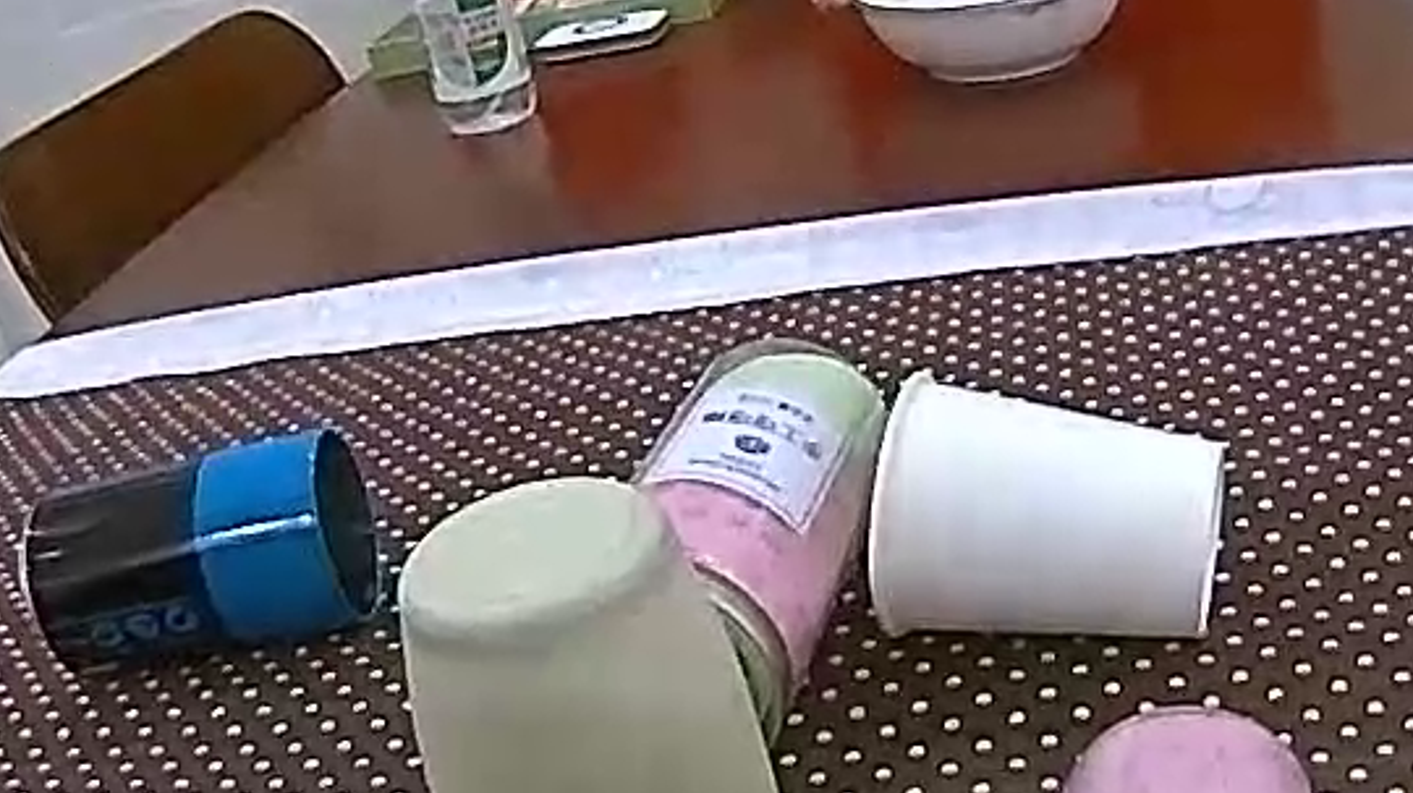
Put a dot at the midpoint of the pink-green cup at (775, 480) and the white cup at (1037, 514): is the white cup at (1037, 514) to the dot's left or right?
Right.
If the photo were rotated 90 degrees clockwise, would the pink-green cup at (775, 480) appear above or below the white cup at (1037, 514)?
Above.
